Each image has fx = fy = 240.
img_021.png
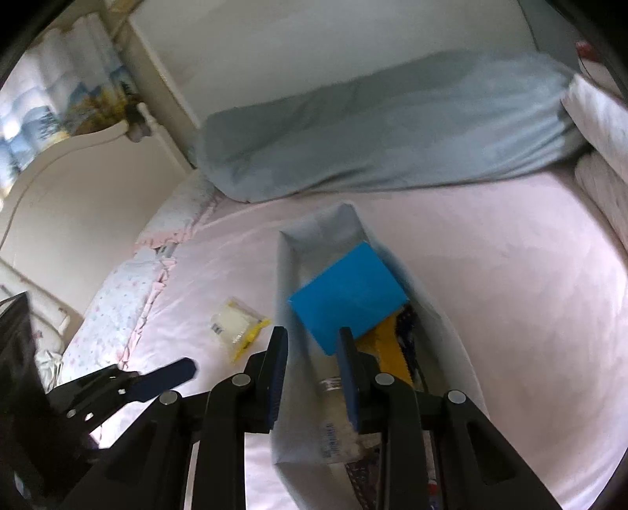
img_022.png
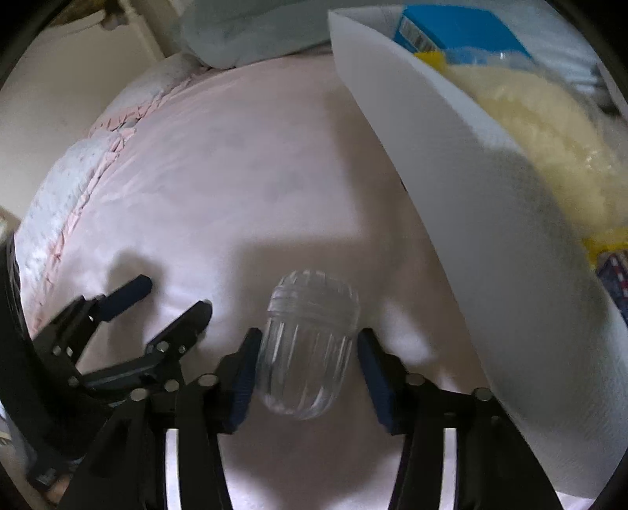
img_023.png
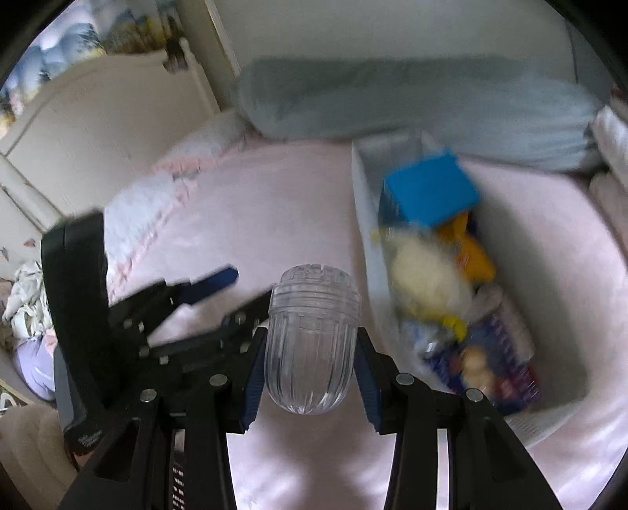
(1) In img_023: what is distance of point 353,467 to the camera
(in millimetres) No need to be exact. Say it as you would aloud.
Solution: one hundred forty millimetres
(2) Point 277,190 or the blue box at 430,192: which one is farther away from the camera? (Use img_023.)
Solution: point 277,190
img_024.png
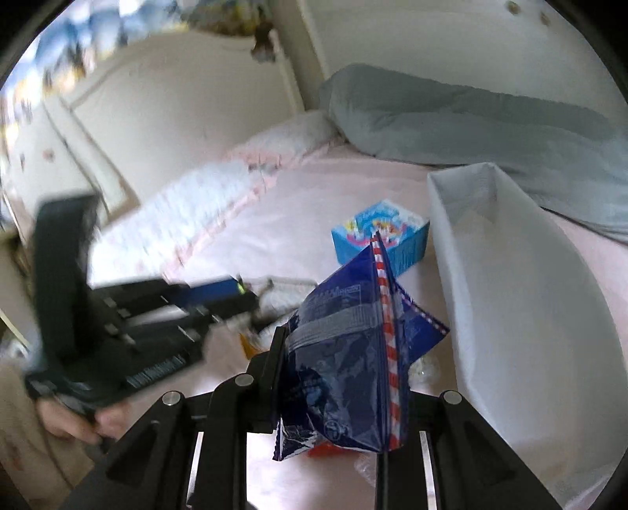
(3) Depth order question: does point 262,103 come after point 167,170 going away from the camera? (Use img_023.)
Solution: no
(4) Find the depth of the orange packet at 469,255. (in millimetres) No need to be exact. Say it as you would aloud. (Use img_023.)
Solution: one hundred fifty-eight millimetres
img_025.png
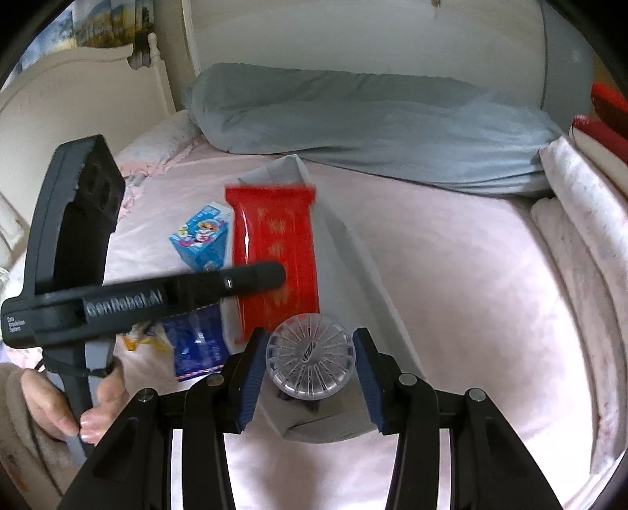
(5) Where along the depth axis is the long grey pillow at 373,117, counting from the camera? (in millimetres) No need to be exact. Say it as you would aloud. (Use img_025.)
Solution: four hundred thirty-three millimetres
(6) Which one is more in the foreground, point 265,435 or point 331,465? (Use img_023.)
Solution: point 331,465
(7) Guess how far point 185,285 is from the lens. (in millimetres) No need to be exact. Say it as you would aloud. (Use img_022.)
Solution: one hundred forty-two millimetres
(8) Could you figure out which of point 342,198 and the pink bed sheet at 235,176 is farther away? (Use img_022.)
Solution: the pink bed sheet at 235,176
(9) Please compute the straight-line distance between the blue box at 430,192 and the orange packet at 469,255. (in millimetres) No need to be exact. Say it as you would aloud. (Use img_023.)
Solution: sixty-one millimetres
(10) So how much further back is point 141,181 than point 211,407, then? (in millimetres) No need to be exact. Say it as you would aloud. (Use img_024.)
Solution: five hundred twenty-five millimetres
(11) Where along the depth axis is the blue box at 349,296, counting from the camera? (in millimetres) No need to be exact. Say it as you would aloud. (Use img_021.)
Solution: one hundred fifty-seven millimetres
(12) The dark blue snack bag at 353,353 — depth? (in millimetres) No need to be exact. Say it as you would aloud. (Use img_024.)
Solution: seventy-three millimetres
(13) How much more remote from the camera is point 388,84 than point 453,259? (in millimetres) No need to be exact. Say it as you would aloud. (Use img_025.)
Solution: one hundred sixty-seven millimetres
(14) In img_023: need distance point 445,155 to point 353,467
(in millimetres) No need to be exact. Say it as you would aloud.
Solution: two hundred eighty-eight millimetres
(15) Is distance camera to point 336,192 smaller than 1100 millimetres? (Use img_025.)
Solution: yes
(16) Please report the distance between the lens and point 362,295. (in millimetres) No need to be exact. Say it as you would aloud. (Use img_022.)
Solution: one hundred fourteen millimetres
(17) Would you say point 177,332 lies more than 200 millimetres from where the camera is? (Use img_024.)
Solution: no
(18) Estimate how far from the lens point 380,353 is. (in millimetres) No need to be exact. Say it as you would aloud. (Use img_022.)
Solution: eighty-nine millimetres
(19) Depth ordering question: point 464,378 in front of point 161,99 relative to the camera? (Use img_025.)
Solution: yes
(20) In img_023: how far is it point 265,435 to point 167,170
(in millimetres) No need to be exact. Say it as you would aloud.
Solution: eight hundred fifty-nine millimetres
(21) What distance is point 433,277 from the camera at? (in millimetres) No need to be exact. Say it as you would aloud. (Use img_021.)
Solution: two hundred sixty-three millimetres
